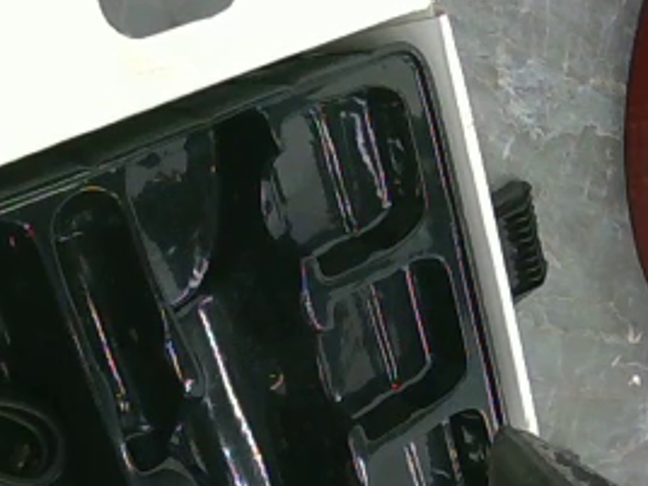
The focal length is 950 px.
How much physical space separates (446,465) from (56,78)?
0.661ft

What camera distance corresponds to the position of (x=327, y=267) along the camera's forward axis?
1.021 feet

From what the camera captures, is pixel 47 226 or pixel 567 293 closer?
pixel 47 226

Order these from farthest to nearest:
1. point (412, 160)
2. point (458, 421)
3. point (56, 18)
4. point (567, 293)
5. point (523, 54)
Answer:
point (567, 293), point (523, 54), point (458, 421), point (412, 160), point (56, 18)

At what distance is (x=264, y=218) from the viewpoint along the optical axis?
11.64 inches

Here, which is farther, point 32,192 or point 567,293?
point 567,293

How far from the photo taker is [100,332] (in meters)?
0.256

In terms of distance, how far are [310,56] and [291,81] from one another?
1.3 centimetres

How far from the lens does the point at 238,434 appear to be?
0.294 meters

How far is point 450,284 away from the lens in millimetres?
335

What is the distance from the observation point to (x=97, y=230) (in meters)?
0.252

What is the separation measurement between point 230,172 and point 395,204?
0.063 meters

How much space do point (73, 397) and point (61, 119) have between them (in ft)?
0.248

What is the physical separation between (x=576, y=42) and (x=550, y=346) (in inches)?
5.67

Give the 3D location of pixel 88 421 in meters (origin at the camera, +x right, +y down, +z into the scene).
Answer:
(-0.065, 0.049, 0.255)

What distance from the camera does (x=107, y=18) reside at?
0.239m

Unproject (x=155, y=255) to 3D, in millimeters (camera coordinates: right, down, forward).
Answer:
(-48, 4, 268)

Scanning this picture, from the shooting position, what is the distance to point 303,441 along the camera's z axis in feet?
1.032

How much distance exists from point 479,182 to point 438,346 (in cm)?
5.9

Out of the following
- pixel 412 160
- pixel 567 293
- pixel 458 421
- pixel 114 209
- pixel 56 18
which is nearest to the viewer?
pixel 56 18

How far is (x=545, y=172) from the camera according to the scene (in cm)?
45.5

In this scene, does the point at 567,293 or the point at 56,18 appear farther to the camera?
the point at 567,293

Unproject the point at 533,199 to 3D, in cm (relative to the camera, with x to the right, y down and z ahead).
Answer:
(9.5, -1.9, 45.0)
